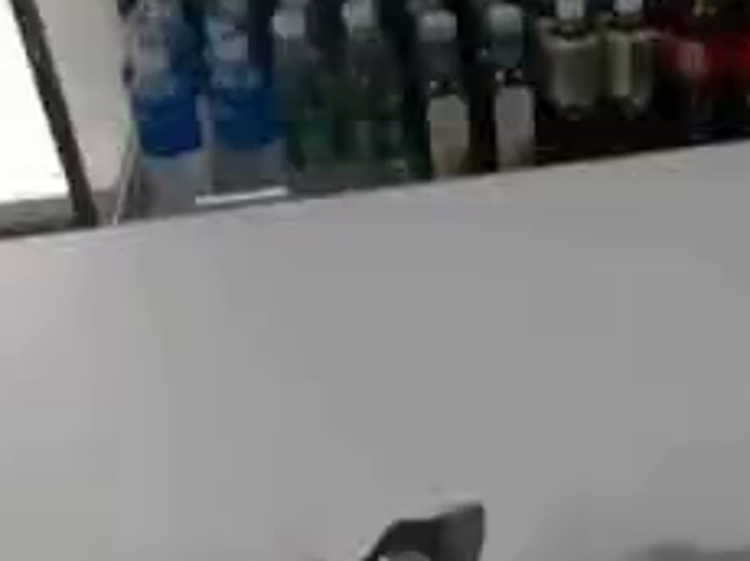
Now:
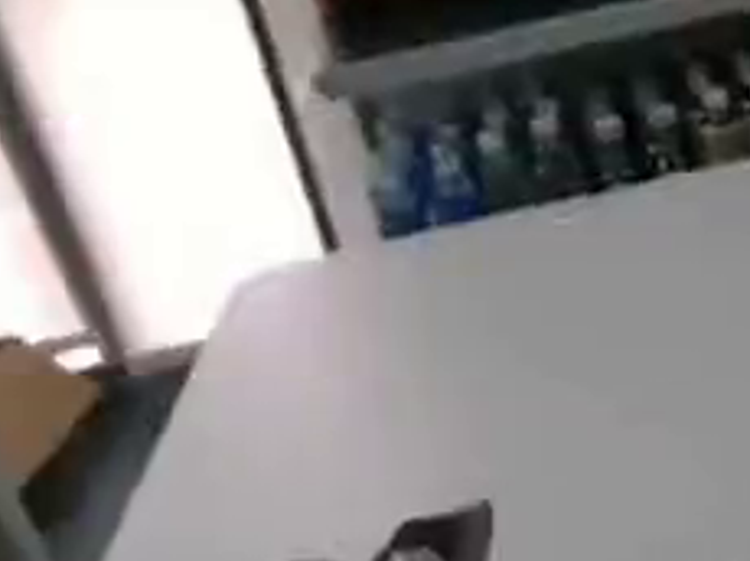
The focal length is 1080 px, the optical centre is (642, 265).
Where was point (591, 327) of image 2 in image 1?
[538, 447]
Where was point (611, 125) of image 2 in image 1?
[441, 23]
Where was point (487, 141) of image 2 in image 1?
[284, 26]
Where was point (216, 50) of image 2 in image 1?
out of view
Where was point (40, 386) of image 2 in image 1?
out of view
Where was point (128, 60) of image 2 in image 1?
out of view
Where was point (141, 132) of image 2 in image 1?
out of view
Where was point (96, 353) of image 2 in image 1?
out of view
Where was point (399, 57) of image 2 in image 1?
out of view
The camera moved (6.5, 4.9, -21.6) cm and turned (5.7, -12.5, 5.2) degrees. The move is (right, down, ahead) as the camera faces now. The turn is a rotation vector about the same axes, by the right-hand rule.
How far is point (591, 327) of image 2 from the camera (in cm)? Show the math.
Same point in image 1: (538, 447)
Lens distortion: small
With the camera's turn undone = (538, 447) rotated by (-5.7, 12.5, -5.2) degrees = (797, 559)
Disparity in y = 559 - 327 = 232 px
Pixels from centre = 559 - 265 = 294 px
Depth = (focal length * move down - pixels from centre * move ahead) / disparity = (1080 * 4.9 - 294 * (-21.6)) / 232 = (5292 - (-6350.4)) / 232 = 11642.4 / 232 = 50.2 cm
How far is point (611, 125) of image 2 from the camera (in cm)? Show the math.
Same point in image 1: (441, 23)
Lens distortion: small
With the camera's turn undone = (441, 23) rotated by (-5.7, 12.5, -5.2) degrees = (665, 145)
Disparity in x = 665 - 611 = 54 px
Pixels from centre = 665 - 642 = 23 px
Depth = (focal length * move right - pixels from centre * move ahead) / disparity = (1080 * 6.5 - 23 * (-21.6)) / 54 = (7020 - (-496.8)) / 54 = 7516.8 / 54 = 139.2 cm
